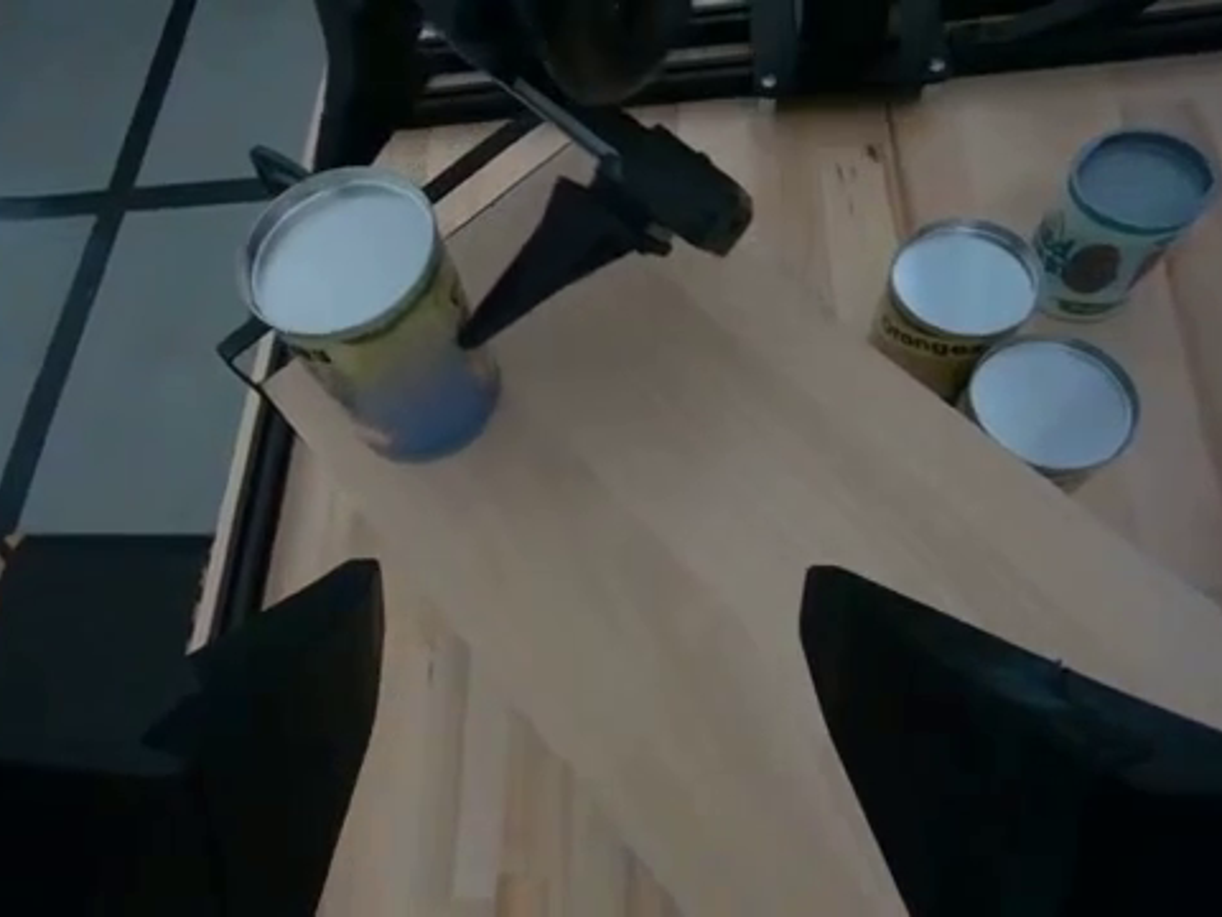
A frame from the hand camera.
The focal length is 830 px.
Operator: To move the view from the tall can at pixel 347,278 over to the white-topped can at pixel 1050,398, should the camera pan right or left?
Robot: right
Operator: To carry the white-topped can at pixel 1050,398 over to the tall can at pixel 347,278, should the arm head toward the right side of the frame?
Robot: no
